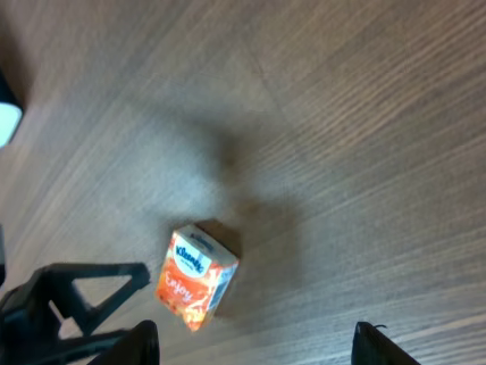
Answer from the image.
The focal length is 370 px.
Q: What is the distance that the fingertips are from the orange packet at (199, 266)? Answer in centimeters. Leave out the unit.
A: 19.3
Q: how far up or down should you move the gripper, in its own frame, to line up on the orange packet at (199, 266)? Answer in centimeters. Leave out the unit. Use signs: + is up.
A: -9.0
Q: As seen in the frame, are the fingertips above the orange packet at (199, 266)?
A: no
